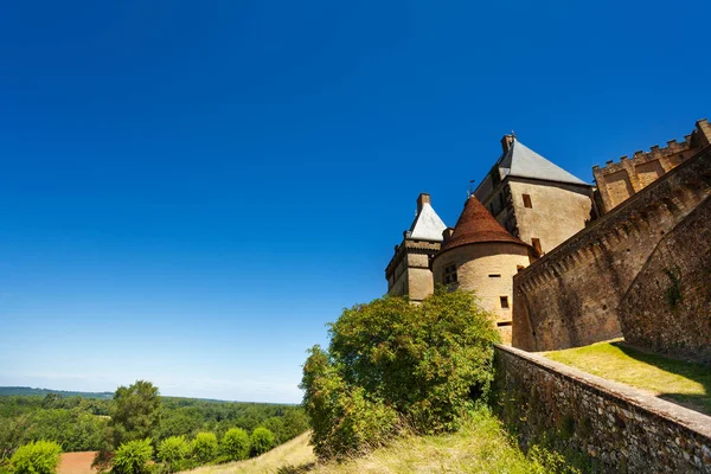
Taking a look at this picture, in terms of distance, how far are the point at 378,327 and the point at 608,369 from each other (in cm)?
680

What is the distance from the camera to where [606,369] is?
9703mm

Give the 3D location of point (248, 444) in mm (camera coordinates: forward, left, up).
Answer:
(52344, 15522, -30100)

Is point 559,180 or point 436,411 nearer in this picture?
point 436,411

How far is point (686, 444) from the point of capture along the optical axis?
14.5 feet

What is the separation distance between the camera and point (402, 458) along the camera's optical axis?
8633 mm

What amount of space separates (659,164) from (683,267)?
743 inches

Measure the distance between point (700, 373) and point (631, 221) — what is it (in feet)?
24.9

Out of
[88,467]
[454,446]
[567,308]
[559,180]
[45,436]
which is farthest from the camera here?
[45,436]

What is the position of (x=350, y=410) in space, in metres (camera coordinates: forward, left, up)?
(11.35, 0.17, -5.45)

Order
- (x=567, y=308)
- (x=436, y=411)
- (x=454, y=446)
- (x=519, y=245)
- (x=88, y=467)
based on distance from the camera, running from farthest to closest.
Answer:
(x=88, y=467) > (x=519, y=245) > (x=567, y=308) > (x=436, y=411) > (x=454, y=446)

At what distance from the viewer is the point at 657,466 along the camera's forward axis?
16.0 ft

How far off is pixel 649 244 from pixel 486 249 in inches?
308

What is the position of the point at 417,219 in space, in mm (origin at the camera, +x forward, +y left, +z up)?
(32719, -5628, 1554)

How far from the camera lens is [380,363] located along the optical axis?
40.6ft

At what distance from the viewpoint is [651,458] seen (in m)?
5.00

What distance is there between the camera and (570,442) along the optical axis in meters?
6.94

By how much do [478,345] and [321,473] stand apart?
6.33 meters

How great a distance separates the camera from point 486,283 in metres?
19.5

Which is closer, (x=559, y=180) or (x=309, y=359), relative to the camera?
(x=309, y=359)

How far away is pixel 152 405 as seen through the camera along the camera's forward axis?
5012 centimetres

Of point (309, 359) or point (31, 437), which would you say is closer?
point (309, 359)

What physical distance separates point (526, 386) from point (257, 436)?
5242 cm
